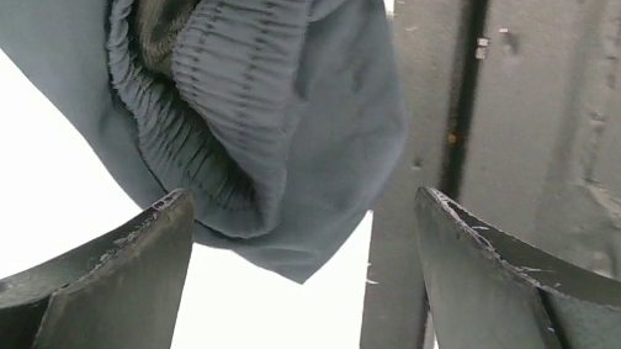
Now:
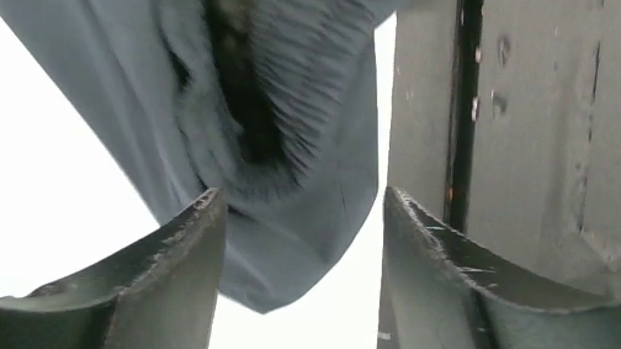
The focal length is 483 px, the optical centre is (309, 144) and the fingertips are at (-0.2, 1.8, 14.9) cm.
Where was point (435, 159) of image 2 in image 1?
[436, 100]
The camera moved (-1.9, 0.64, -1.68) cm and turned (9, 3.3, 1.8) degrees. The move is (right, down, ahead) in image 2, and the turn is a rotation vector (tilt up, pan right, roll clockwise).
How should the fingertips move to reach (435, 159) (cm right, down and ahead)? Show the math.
In image 1: (436, 100)
Lens distortion: small
Corrected for the turn = (436, 100) rotated by (-9, -3.3, -1.8) degrees = (406, 173)
Shift in x = 406 - 435 = -29 px
Pixels from centre = 406 - 309 = 97 px
Depth = (focal length × move right - pixels from centre × move ahead) / shift = (483 × (-1.9) - 97 × (-1.68)) / (-29) = (-917.7 - (-162.96)) / (-29) = -754.74 / (-29) = 26.0 cm
Right of the camera = (x - centre x) × depth / focal length = (435 - 309) × 26.0 / 483 = 6.8 cm
Down from the camera = (y - centre y) × depth / focal length = (159 - 144) × 26.0 / 483 = 0.8 cm
From the fingertips = (right, down, depth) - fingertips = (6.8, 0.8, 26.0) - (-0.2, 1.8, 14.9) = (7.0, -1.0, 11.1) cm
Is that point where the fingertips would close? no
